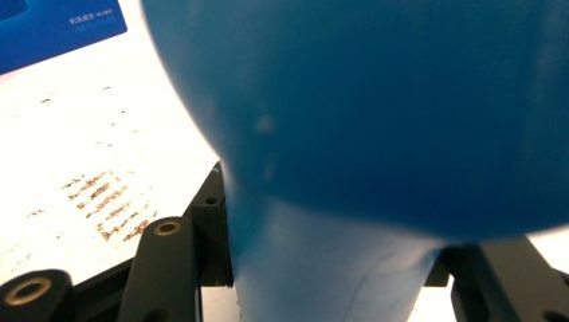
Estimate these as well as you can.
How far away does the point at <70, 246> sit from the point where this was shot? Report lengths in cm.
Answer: 16.7 cm
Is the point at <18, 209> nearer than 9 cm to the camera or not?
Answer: no
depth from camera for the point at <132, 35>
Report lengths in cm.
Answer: 36.3 cm
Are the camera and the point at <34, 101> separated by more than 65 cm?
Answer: no
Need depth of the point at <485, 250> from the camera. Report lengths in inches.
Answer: 2.5 in
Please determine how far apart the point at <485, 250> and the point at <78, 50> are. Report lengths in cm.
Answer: 41.2 cm
